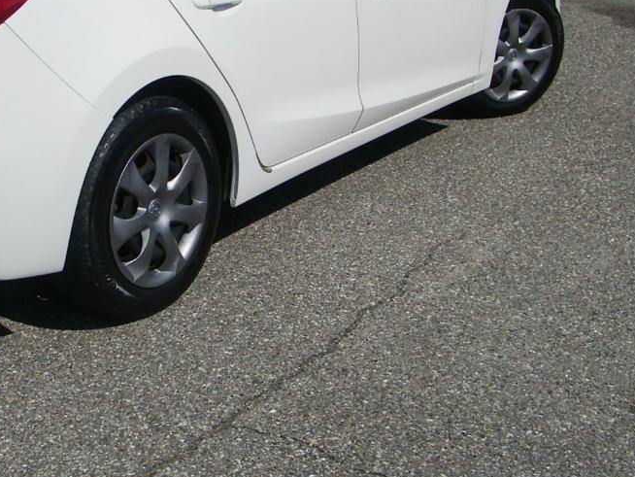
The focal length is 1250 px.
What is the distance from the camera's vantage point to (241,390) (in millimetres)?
3711

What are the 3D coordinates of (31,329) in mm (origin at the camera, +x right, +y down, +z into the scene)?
(-941, 302, 4069)

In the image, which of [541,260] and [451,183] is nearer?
[541,260]

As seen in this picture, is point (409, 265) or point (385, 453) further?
point (409, 265)

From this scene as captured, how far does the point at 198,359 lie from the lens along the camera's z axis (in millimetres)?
3896

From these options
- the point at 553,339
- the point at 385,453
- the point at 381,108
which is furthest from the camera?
the point at 381,108

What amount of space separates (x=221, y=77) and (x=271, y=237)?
94 cm

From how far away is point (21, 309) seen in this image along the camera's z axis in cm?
422

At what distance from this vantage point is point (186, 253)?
424 centimetres

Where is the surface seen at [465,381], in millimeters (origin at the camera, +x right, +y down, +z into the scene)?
(435, 424, 3817)

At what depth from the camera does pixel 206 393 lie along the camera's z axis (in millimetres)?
3680

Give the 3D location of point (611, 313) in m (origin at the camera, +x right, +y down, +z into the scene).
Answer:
(0.97, 0.25, 4.34)

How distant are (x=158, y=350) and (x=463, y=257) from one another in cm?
137

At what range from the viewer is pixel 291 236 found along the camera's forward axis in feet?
16.2

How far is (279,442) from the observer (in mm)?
3431

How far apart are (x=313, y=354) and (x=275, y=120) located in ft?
3.16

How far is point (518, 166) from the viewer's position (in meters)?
5.94

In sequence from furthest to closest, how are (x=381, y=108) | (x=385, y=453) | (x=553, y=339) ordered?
(x=381, y=108) → (x=553, y=339) → (x=385, y=453)

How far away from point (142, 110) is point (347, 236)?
1345mm

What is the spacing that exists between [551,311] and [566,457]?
0.96 m

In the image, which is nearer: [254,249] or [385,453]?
[385,453]

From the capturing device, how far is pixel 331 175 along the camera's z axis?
5.75m

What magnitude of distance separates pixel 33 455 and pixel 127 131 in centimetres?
105
